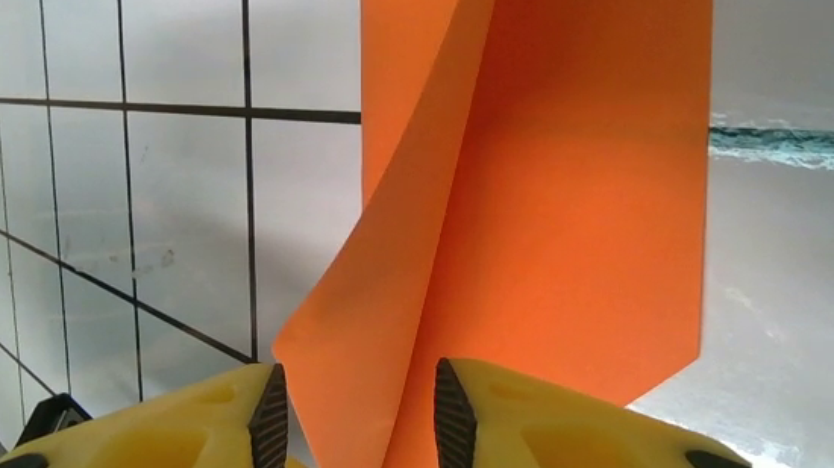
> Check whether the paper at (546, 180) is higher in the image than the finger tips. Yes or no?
Yes
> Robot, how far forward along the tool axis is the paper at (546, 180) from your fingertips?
6.1 cm
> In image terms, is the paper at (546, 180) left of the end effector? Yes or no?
No
